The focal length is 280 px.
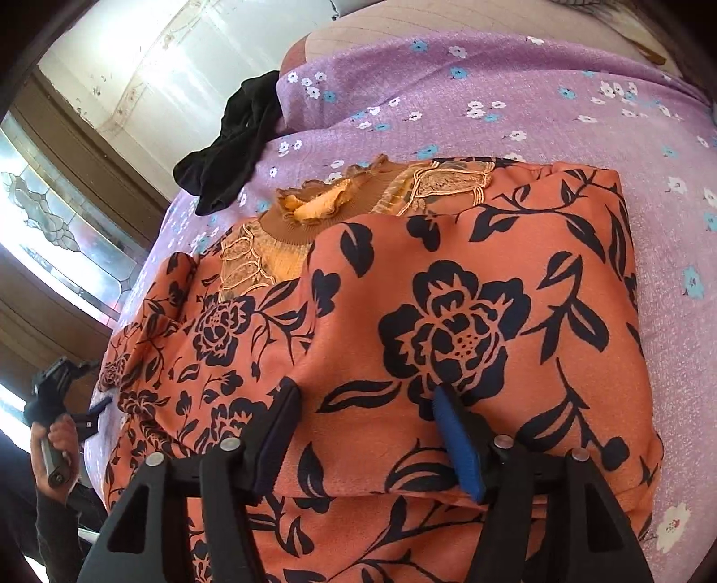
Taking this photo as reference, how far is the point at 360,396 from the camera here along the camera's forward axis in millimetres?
109

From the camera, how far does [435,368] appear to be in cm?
11.3

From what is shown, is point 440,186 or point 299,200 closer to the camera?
point 440,186

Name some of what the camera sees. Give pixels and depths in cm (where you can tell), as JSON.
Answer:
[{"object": "frilled embroidered neckline", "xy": [321, 206], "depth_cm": 21.6}, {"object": "purple flowered bedsheet", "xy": [537, 112], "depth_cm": 18.5}, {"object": "stained-glass window", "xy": [53, 215]}]

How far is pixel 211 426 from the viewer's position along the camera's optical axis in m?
0.158

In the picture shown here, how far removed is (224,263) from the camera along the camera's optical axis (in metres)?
0.276

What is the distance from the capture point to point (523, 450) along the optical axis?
0.217 feet

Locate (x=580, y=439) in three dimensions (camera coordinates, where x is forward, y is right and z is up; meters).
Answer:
(0.068, 0.077, -0.044)

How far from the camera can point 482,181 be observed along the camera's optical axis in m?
0.150

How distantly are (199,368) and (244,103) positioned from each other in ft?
1.985

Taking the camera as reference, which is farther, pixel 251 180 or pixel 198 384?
pixel 251 180

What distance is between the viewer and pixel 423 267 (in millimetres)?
134

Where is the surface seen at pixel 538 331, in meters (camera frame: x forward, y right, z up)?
(0.095, 0.071, -0.006)

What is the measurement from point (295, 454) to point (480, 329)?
95 millimetres

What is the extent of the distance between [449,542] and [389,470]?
4.0cm

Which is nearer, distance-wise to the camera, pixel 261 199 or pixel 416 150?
pixel 416 150

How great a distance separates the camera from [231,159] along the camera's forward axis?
408 millimetres

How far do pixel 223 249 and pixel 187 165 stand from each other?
343 mm
